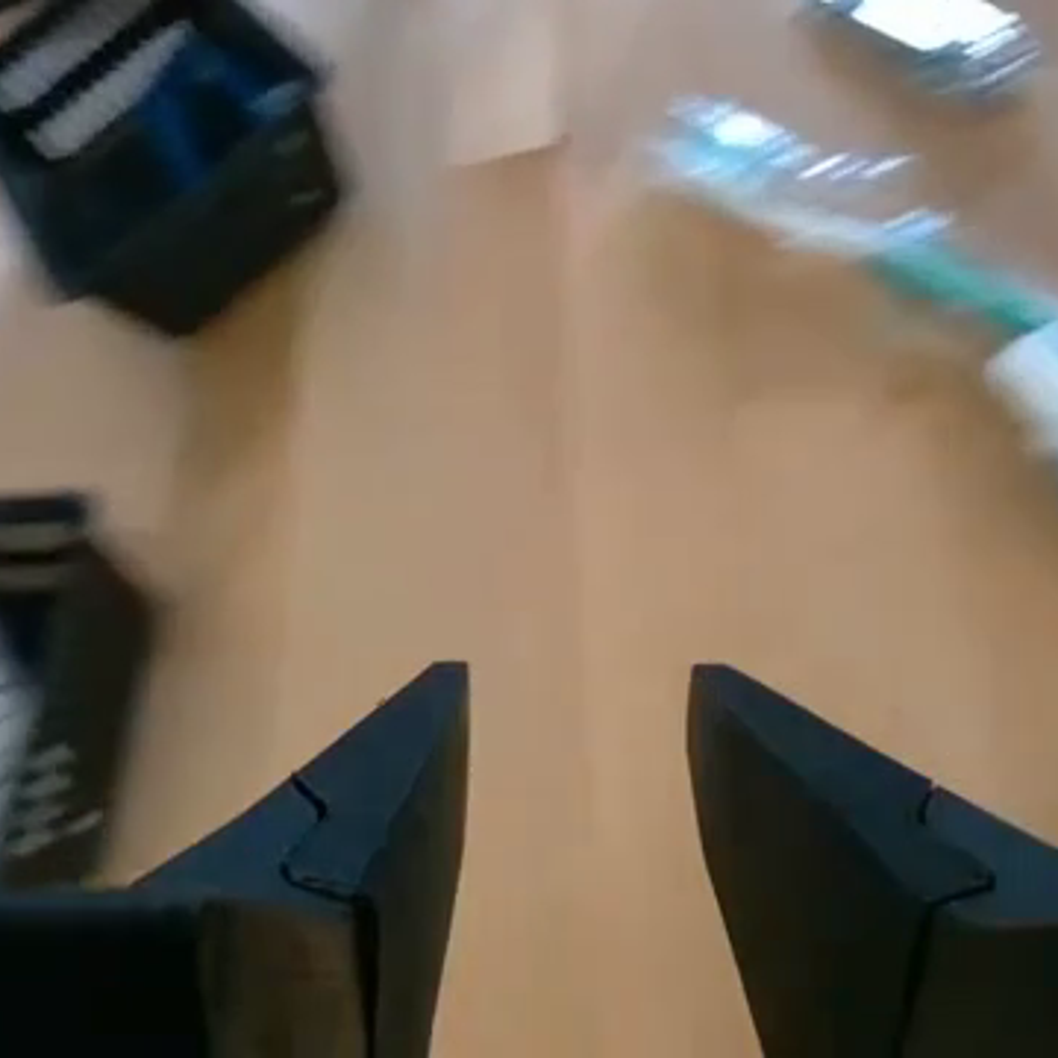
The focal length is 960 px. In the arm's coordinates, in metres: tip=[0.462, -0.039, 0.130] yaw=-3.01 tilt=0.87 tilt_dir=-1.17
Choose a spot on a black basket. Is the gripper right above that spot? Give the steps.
Black basket: pixel (136, 107)
Spot straight below the gripper: (705, 867)
Error right in the picture ≈ -0.196 m
Error up in the picture ≈ 0.302 m
Picture right, in the arm's axes = (cos(yaw), sin(yaw)) = (cos(-3.01), sin(-3.01)) = (-0.991, -0.131)
Picture up, in the arm's axes = (-sin(yaw), cos(yaw)) = (0.131, -0.991)
Move = error right × picture right + error up × picture up = -0.196 × (-0.991, -0.131) + 0.302 × (0.131, -0.991) = (0.234, -0.274) m
Target = tip + move = (0.462, -0.039) + (0.234, -0.274) = (0.696, -0.313) m
Distance to move = √(0.234² + (-0.274)²) = 0.360 m
Lined up (within 0.02 m)? 0.360 ≥ 0.02, so no
